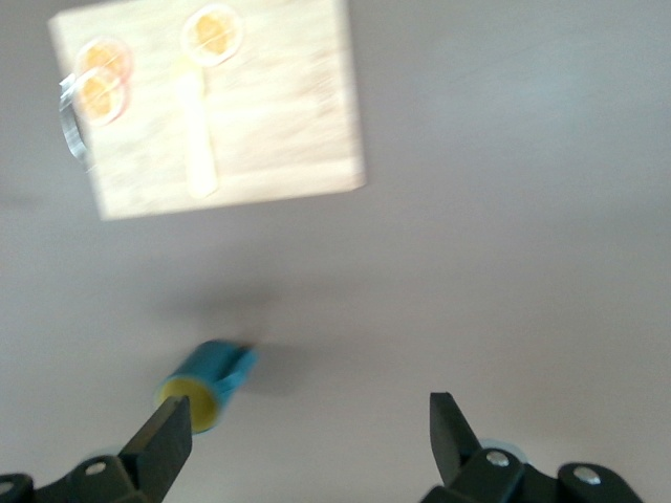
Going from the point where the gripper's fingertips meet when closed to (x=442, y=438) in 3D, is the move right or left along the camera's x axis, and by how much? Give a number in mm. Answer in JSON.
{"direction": "right", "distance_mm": 45}

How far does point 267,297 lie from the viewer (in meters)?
0.534

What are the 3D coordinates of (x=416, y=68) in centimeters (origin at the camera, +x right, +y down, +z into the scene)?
(8.6, -20.3, 44.4)

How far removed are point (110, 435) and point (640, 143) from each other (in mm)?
815

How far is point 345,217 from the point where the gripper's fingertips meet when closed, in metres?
0.348

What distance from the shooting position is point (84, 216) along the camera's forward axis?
1.741 feet

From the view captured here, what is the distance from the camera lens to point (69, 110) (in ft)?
1.611

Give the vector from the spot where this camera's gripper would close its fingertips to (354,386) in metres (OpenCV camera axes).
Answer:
(0.034, 0.123, 0.392)

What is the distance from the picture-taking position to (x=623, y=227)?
0.463 meters

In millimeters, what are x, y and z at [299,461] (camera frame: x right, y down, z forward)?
(-57, 308, 596)

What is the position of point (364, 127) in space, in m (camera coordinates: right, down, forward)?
(0.030, -0.145, 0.466)

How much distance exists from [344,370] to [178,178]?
32.8 cm

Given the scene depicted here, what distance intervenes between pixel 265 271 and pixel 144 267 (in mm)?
167

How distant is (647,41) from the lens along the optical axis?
0.413 metres

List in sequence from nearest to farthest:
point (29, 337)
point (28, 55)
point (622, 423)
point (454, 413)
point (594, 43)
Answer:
point (454, 413) → point (594, 43) → point (28, 55) → point (622, 423) → point (29, 337)

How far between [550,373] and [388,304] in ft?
0.748

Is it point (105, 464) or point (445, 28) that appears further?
point (445, 28)

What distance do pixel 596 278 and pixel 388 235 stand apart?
253 millimetres

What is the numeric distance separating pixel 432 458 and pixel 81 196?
593 millimetres

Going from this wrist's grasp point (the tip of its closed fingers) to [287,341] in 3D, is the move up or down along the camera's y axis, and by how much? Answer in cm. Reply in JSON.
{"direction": "down", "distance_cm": 5.9}

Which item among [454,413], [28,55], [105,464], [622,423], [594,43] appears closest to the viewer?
[105,464]

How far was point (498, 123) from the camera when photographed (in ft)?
1.473

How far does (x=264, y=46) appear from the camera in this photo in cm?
44.1

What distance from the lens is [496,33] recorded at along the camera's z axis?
16.79 inches

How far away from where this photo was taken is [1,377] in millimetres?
618

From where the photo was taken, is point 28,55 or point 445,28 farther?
point 28,55

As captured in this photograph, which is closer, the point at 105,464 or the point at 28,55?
the point at 105,464
